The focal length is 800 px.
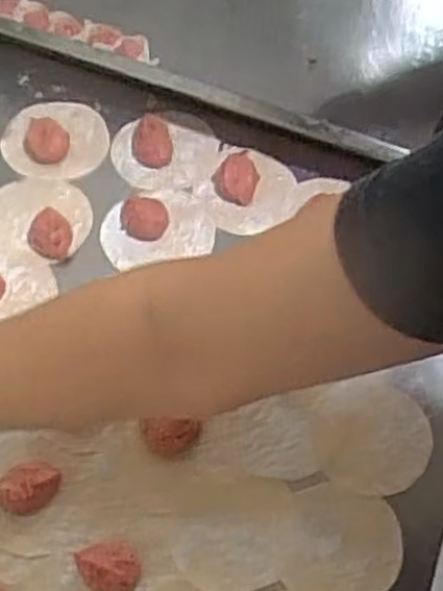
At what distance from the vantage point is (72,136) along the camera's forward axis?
67.3 cm

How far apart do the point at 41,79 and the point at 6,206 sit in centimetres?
13.0

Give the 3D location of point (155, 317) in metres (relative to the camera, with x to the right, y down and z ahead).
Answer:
(-0.029, 0.010, 0.359)

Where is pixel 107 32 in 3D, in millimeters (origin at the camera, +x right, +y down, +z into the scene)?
(-96, -223, 689)

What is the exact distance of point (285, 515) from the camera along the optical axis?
1.745ft

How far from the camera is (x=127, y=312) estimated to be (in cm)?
36.7

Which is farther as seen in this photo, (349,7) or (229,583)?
(349,7)

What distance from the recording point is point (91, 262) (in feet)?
2.035

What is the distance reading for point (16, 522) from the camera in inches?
20.90

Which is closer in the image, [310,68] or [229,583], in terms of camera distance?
[229,583]

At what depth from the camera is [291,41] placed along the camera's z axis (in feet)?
2.367

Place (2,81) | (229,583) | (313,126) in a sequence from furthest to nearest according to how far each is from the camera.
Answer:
(2,81) → (313,126) → (229,583)

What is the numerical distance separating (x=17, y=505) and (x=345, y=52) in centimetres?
47.3

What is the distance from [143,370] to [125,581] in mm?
199

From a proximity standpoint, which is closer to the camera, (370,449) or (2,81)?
(370,449)

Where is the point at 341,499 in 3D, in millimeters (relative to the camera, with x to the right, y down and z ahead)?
(81, 137, 536)

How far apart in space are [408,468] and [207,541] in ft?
0.469

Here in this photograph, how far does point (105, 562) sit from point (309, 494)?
0.454 feet

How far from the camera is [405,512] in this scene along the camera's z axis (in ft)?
1.741

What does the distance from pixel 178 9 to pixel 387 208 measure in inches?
38.02

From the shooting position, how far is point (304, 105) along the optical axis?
738 millimetres

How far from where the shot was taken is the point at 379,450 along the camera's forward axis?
54.8cm

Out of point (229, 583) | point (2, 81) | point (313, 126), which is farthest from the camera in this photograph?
point (2, 81)
